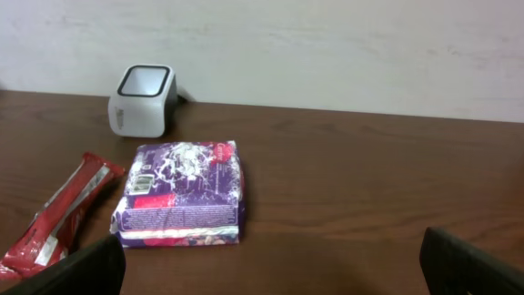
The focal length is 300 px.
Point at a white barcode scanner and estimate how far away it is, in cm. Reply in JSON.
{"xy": [143, 102], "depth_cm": 45.2}
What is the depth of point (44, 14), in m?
0.54
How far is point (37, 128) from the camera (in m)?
0.49
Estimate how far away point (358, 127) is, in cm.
54.4
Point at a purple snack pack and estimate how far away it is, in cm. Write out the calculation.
Position in the image: (181, 207)
Edge pixels: (123, 195), (242, 192)
Size in the image = sqrt((242 - 123)^2 + (195 - 192)^2) = 119 px
Actual size: about 11.1 cm
Depth = focal length * actual size / size in the image = 300 * 11.1 / 119 = 28.0 cm
